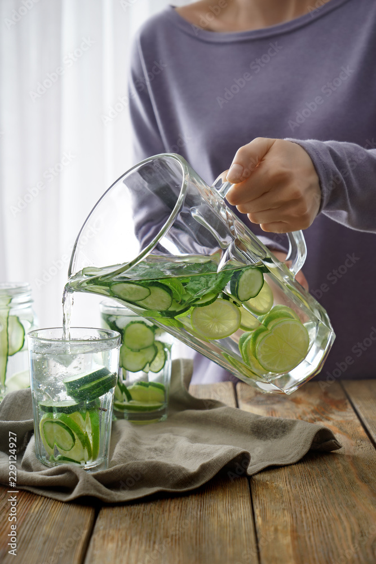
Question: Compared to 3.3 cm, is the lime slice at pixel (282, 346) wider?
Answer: yes

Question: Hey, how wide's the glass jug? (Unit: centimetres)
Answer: About 15.4 cm across.

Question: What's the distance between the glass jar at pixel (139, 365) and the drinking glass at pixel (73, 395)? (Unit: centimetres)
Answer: It's about 17.6 cm.

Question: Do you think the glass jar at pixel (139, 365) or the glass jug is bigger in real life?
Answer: That's the glass jug.

